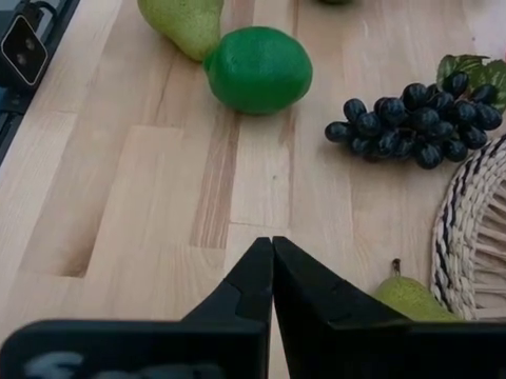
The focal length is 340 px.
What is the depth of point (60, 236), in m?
0.24
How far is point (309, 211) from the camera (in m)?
0.26
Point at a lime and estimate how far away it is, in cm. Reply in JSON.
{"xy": [257, 64], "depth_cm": 25.1}
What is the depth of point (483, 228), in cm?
25.5
